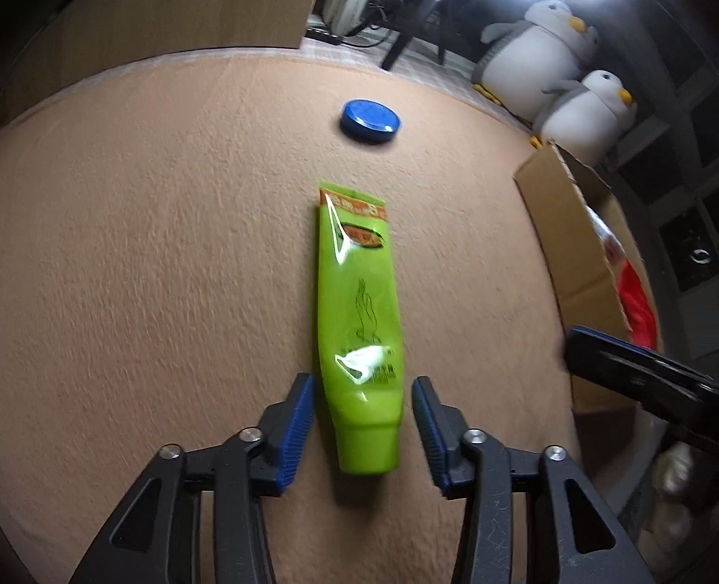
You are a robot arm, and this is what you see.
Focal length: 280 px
the blue round tin located at x=370, y=120 camera range - 193 millimeters
the box located at x=573, y=242/the bright green tube located at x=360, y=316 farther from lens - the box
farther object (pixel x=373, y=403 | pixel x=493, y=327) - pixel x=493, y=327
measured depth of pixel x=553, y=294 - 207 millimeters
pixel x=264, y=116 distance from lens - 179 millimeters
which nearer pixel x=566, y=376 or pixel x=316, y=325 - pixel x=316, y=325
